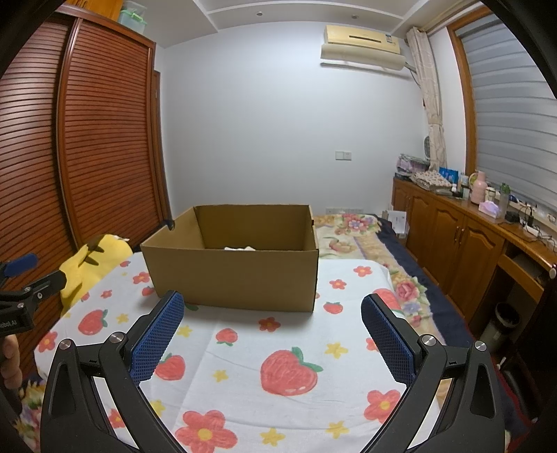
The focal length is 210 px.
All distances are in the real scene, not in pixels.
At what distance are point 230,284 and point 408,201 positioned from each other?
6.399 ft

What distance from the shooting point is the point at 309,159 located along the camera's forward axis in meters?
2.03

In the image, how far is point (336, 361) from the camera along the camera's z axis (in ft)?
0.81

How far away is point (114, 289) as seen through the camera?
386mm

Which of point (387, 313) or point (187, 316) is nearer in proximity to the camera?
point (387, 313)

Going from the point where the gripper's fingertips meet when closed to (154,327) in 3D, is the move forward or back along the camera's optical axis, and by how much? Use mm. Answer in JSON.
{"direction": "back", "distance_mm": 57}

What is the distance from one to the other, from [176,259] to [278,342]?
0.20 m

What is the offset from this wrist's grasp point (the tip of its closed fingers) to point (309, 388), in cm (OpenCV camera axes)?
(4.5, 15.8, 8.2)

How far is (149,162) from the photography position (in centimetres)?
114.4

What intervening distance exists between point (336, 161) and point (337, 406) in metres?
2.11

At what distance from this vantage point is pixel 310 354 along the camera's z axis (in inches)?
10.27

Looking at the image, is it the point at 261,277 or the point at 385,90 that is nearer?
the point at 261,277

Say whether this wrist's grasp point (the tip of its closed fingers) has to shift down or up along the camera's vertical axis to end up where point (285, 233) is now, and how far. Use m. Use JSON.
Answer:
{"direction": "up", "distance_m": 0.031}

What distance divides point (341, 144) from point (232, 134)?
1.10m

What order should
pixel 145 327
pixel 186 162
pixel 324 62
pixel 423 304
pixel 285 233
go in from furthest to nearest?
pixel 186 162
pixel 324 62
pixel 423 304
pixel 285 233
pixel 145 327

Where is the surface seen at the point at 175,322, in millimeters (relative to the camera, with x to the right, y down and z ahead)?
(-49, 46, 93)

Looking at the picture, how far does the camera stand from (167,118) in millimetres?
1932

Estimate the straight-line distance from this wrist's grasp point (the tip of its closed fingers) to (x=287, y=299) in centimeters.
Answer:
21.9

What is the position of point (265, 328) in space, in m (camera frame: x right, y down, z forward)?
(-0.011, 0.153, 0.315)

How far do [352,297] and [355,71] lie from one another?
223.4cm

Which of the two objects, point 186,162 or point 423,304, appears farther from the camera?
point 186,162

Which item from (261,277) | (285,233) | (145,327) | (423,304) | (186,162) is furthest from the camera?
(186,162)

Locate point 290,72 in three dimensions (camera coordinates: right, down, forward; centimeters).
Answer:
(17.4, -155.1, 168.1)

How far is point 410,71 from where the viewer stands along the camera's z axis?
1.47 meters

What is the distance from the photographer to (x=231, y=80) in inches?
68.83

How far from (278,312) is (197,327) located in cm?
13.9

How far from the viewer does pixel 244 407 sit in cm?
18.8
